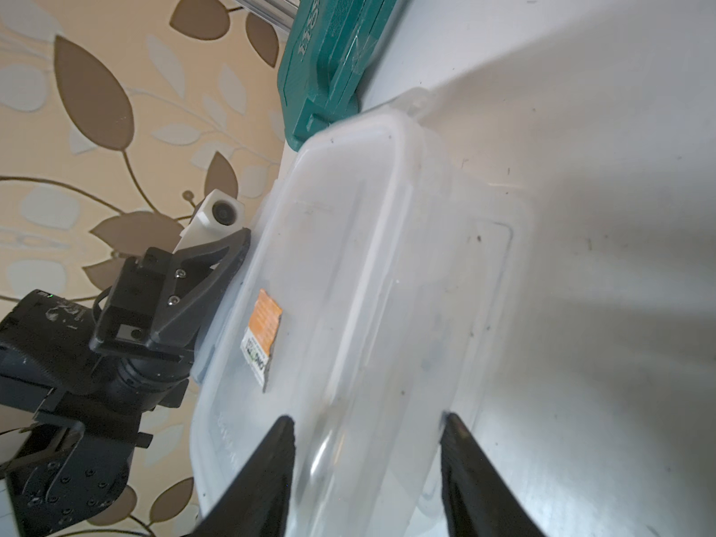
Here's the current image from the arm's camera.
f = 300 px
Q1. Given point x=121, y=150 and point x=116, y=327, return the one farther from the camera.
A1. Point x=121, y=150

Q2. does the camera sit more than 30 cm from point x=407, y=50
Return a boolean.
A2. False

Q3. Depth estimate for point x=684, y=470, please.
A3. 8.4 cm

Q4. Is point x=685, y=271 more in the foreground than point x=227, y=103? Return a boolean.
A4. True

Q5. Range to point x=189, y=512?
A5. 63.3 cm

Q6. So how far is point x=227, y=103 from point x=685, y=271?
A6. 65.9 cm

